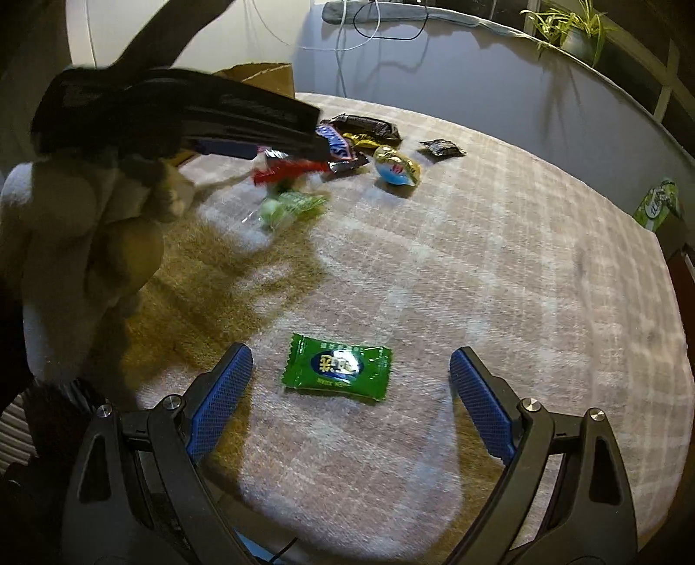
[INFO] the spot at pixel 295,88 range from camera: 61 cm
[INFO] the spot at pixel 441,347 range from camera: 12 cm
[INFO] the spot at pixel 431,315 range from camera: 13 cm
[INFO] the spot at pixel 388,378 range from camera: 11 cm
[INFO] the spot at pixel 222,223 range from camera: 17 cm
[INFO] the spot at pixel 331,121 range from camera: 24 cm
